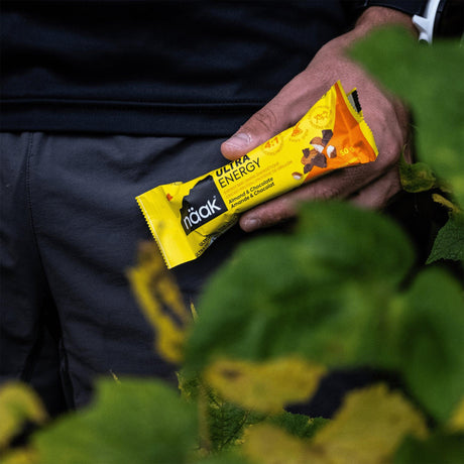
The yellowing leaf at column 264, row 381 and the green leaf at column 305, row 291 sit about 0.056 meters from each other.
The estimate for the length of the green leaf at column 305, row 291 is 0.121 meters.
